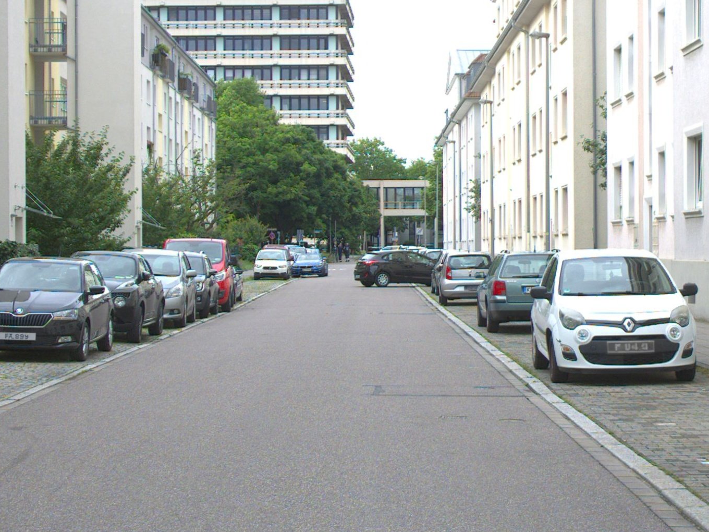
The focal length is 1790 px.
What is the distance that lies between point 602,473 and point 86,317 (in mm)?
14721

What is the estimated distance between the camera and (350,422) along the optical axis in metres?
15.3

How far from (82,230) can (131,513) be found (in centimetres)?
4705

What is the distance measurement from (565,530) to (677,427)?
223 inches

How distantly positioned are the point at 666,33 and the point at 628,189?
626cm

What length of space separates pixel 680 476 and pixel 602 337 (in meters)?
7.80

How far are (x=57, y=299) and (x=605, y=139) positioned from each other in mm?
28758

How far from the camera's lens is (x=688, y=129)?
3751 centimetres

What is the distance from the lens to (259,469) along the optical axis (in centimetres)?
1201

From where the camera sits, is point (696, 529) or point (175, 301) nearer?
point (696, 529)

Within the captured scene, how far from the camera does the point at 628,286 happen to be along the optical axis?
21.7 m

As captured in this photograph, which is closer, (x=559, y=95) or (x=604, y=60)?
(x=604, y=60)

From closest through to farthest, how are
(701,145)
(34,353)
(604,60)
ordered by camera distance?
1. (34,353)
2. (701,145)
3. (604,60)

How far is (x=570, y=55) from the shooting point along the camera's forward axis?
5961 cm

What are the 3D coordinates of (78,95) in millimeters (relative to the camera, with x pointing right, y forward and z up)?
(-12120, 78760, 7425)

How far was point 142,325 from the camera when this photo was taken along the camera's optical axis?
3104 centimetres

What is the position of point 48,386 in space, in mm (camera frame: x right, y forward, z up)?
(-3502, 20505, -1370)

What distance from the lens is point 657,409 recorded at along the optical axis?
16566mm

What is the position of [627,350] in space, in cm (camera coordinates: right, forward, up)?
(296, 1932, -91)

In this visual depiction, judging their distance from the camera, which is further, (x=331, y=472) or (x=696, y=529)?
(x=331, y=472)

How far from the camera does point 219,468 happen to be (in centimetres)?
1203

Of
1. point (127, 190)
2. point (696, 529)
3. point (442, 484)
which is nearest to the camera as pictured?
point (696, 529)

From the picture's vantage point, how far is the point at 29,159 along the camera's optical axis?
45667 millimetres
